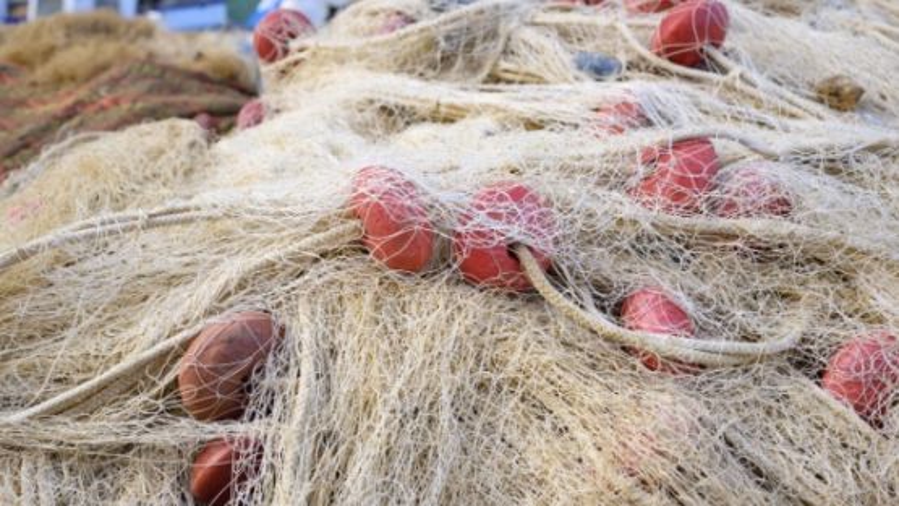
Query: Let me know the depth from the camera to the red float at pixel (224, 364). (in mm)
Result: I'd estimate 1110 millimeters.
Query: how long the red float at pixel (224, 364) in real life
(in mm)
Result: Around 105 millimeters long.
